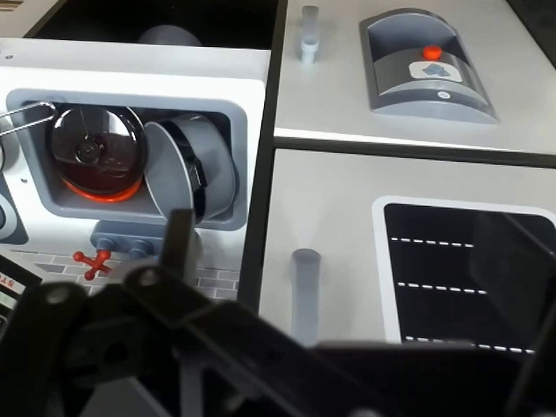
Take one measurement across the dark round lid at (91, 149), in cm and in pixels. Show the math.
Real size ≈ 11.1 cm
Edge pixels: (50, 149), (146, 149)
Size in pixels = 146 − 50 = 96 px
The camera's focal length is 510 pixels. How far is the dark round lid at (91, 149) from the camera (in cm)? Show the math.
Depth = focal length × real size ÷ size in pixels = 510 × 11.1 ÷ 96 = 59.0 cm
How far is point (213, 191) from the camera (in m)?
0.538
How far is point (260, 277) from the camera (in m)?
0.328
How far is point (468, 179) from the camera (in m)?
0.396
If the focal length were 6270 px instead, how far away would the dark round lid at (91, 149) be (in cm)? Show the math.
Depth = focal length × real size ÷ size in pixels = 6270 × 11.1 ÷ 96 = 725.0 cm
